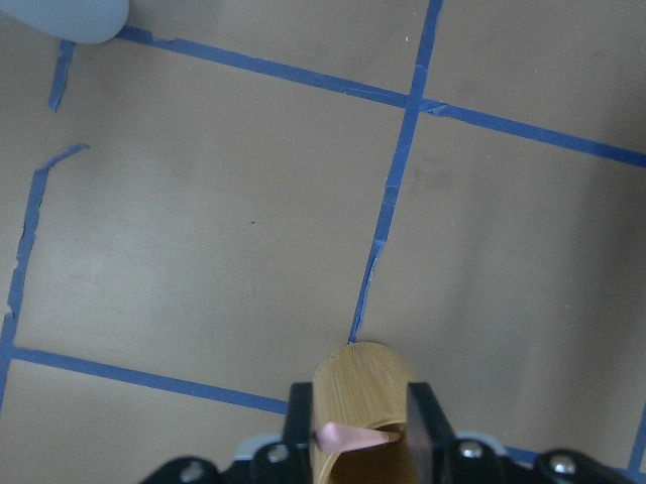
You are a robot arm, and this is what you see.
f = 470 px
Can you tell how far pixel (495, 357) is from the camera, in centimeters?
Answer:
35.3 cm.
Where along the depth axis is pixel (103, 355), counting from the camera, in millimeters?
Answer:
341 mm.
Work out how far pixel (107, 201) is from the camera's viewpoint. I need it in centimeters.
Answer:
33.3 cm.
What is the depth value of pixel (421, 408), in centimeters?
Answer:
13.7 cm.
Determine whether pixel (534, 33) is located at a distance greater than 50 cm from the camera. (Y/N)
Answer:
N.
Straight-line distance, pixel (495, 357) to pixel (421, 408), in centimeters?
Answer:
24.1 cm.
